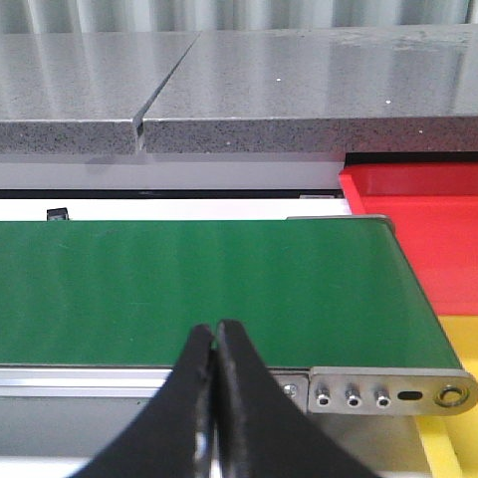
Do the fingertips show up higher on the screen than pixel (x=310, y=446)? Yes
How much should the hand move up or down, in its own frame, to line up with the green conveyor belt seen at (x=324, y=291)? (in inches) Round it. Down: 3 inches
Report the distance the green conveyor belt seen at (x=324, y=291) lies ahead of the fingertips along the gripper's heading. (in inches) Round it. Approximately 7 inches
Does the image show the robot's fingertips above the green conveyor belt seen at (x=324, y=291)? No
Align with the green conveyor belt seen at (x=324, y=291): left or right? Right
